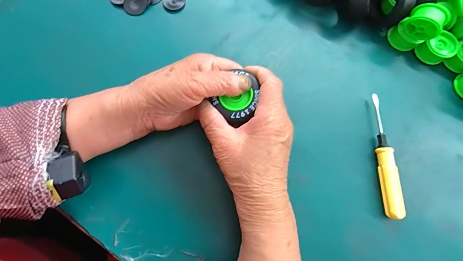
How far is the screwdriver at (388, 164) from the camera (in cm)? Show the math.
Edges: (374, 92), (396, 219)
True size across the view: about 13.3 cm
Size in pixels = sqrt((396 - 374)^2 + (219 - 92)^2) = 129 px
Focal length: about 270 px
Depth = focal length * true size / size in pixels = 270 * 13.3 / 129 = 27.8 cm
